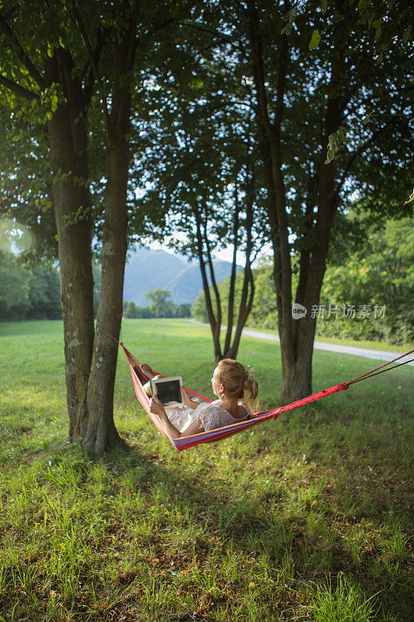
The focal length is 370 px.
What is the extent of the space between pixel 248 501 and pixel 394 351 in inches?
416

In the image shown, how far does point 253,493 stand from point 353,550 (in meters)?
0.79

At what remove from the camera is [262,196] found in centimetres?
634

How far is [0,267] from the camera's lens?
2083 centimetres

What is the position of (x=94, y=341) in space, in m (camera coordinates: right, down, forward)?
(-1.01, 0.28, 3.29)

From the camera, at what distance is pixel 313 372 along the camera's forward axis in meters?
7.94

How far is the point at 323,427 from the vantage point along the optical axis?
4.20 metres

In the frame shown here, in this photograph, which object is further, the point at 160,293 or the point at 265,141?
the point at 160,293

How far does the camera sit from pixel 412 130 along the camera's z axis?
451 centimetres

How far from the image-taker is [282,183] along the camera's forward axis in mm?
4477

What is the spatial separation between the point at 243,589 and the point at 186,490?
3.21 ft

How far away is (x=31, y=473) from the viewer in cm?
291

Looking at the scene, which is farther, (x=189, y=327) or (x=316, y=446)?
(x=189, y=327)

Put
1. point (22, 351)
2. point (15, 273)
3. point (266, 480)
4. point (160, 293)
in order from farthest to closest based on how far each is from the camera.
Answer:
1. point (160, 293)
2. point (15, 273)
3. point (22, 351)
4. point (266, 480)

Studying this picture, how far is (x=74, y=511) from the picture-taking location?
2428 millimetres

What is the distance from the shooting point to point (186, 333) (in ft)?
70.3

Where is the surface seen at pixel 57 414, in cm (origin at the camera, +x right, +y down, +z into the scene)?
(-187, 129, 457)

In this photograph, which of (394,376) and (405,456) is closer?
(405,456)

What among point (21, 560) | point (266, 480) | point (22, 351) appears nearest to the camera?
point (21, 560)

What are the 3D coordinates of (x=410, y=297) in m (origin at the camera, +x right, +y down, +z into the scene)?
(7.07, -0.47, 12.74)

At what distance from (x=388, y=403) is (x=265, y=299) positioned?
1655cm

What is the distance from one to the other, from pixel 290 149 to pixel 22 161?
3.53m

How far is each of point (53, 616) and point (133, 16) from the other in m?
3.99
